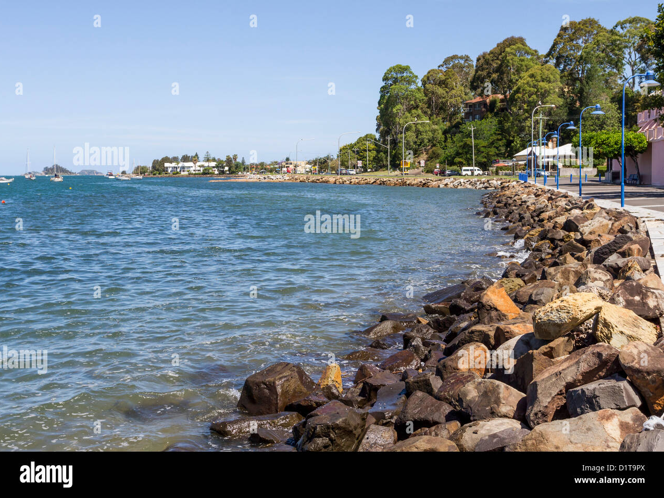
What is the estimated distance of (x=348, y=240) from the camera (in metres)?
29.5

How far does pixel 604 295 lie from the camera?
8881 mm

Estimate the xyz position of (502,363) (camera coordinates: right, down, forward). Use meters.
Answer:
(2.43, 1.63, 8.07)

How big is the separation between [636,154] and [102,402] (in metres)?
47.1

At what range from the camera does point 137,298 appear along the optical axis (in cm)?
1574

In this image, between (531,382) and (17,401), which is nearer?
(531,382)

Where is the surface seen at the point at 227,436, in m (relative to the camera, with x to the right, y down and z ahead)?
(-1.40, 2.52, 7.59)

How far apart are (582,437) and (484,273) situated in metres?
13.5

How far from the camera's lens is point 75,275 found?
1925 centimetres

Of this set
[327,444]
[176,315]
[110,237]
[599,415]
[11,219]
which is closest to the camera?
[599,415]

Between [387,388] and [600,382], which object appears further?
[387,388]

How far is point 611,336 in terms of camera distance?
22.2 ft

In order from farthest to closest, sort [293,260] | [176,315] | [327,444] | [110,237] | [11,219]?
[11,219]
[110,237]
[293,260]
[176,315]
[327,444]

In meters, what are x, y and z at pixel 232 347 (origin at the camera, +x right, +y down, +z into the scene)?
(-2.03, 2.00, 11.54)

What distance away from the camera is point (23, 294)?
16332 mm

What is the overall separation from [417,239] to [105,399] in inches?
855

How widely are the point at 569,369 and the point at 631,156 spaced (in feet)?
148

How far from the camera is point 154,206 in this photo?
2420 inches

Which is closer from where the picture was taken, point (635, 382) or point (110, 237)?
point (635, 382)

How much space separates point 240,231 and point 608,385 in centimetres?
3032

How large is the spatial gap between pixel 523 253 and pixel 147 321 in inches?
579

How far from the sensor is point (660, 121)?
104ft

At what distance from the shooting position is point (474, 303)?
12.6 metres
